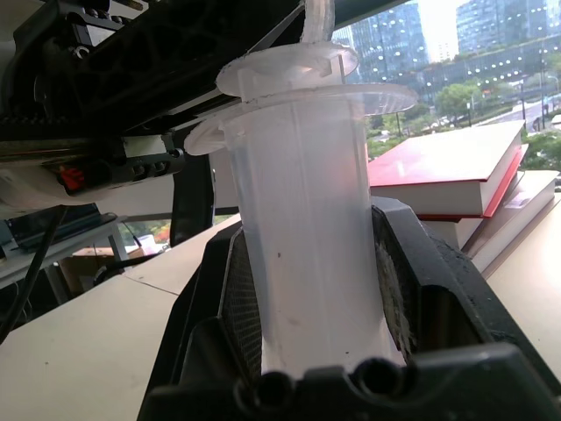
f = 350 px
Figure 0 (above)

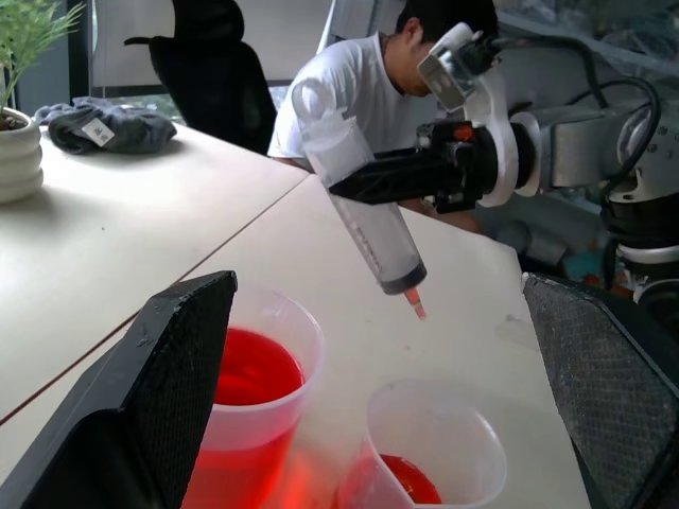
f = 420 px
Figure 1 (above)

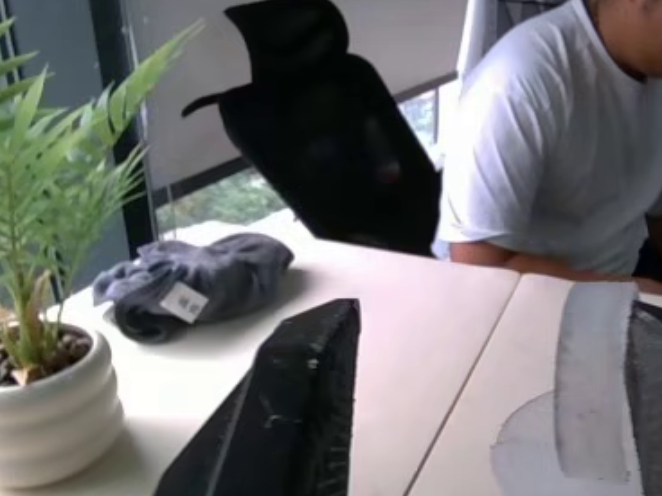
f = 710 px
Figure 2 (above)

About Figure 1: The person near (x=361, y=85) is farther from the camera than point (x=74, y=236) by 52.1 centimetres.
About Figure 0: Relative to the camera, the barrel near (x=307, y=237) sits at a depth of 8.0 centimetres.
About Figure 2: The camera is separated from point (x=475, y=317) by 62.6 centimetres.
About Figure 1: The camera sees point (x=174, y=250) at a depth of 43.1 centimetres.
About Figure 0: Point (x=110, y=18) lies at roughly 11.1 centimetres from the camera.
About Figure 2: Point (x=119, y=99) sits 40.3 centimetres from the camera.
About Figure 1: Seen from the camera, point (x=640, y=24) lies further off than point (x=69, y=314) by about 86.6 centimetres.
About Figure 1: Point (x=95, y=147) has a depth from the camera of 56.1 centimetres.
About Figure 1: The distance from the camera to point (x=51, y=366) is 27.7 centimetres.
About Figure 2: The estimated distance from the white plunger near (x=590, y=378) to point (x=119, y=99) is 36.0 centimetres.
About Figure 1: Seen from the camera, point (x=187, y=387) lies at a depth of 7.2 centimetres.
